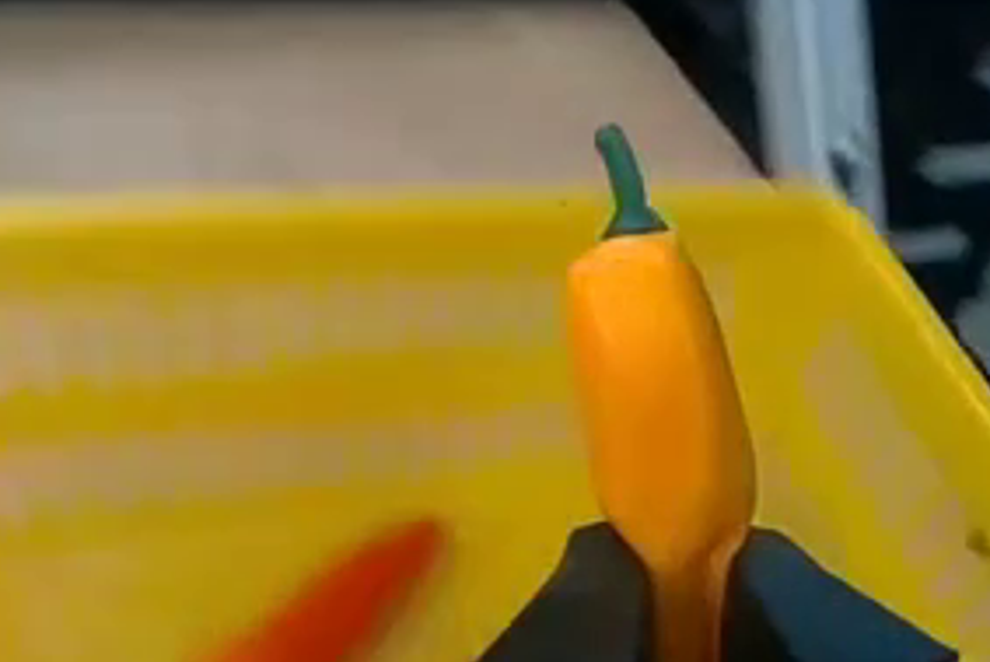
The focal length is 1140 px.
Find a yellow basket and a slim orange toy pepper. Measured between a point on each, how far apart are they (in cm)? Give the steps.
Yellow basket: at (96, 401), depth ≈ 16.2 cm
Slim orange toy pepper: at (655, 390), depth ≈ 10.1 cm
Difference across the image ≈ 7.6 cm
Depth difference = 16.2 - 10.1 = 6.1 cm
Distance = √(difference across the image² + depth difference²) = √(7.6² + 6.1²) = 9.7 cm
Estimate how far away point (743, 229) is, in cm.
18.5
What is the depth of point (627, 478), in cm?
10.2
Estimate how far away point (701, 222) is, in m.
0.181
